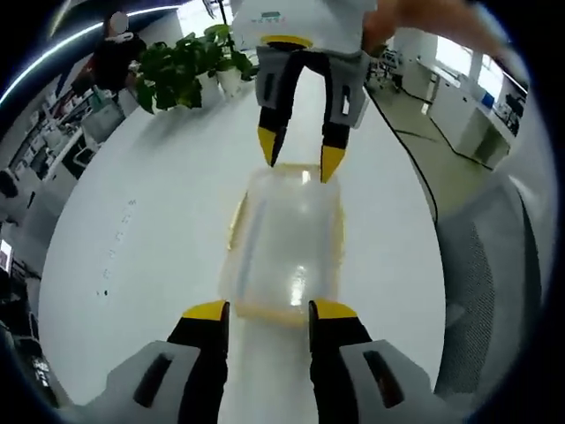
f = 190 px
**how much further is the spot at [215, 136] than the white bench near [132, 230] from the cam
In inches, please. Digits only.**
4.6

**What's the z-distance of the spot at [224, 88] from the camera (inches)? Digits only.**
18.4

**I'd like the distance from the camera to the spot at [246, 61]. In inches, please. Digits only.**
16.7

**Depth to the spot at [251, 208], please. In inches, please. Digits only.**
11.5

